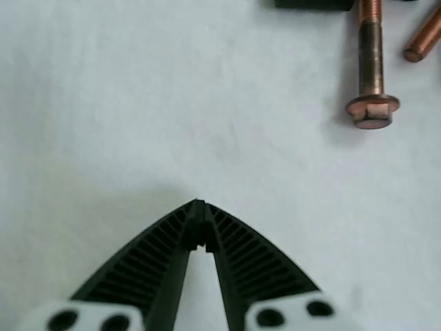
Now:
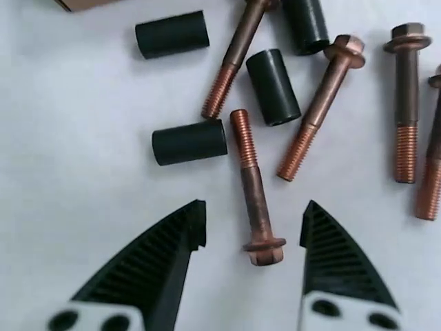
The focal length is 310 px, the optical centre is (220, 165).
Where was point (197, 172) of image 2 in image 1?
[306, 29]
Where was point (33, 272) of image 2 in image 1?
[103, 86]
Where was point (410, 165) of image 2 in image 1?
out of view
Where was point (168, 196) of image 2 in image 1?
[268, 45]
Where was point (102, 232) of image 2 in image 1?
[188, 64]
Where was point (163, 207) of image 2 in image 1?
[260, 55]
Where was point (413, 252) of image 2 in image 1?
out of view
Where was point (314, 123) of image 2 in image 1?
out of view
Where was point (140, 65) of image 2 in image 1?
out of view
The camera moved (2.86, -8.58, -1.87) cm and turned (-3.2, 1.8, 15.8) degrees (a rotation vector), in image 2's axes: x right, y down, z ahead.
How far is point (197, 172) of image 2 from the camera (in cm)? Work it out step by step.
Same point in image 1: (306, 29)
Lens distortion: small
Without the rotation = (306, 29) rotated by (3.2, -1.8, -15.8) degrees = (255, -9)
Parallax in y = -9 − 172 = -181 px
Pixels from centre = -9 − 165 = -174 px
Depth = (focal length × move down − pixels from centre × move ahead) / parallax = (310 × (-8.58) − (-174) × (-1.87)) / (-181) = (-2659.8 − 325.38) / (-181) = -2985.18 / (-181) = 16.5 cm
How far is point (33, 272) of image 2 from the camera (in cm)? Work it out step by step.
Same point in image 1: (103, 86)
Lens distortion: small
Without the rotation = (103, 86) rotated by (3.2, -1.8, -15.8) degrees = (70, 104)
Parallax in y = 104 − 272 = -168 px
Pixels from centre = 104 − 165 = -61 px
Depth = (focal length × move down − pixels from centre × move ahead) / parallax = (310 × (-8.58) − (-61) × (-1.87)) / (-168) = (-2659.8 − 114.07) / (-168) = -2773.87 / (-168) = 16.5 cm
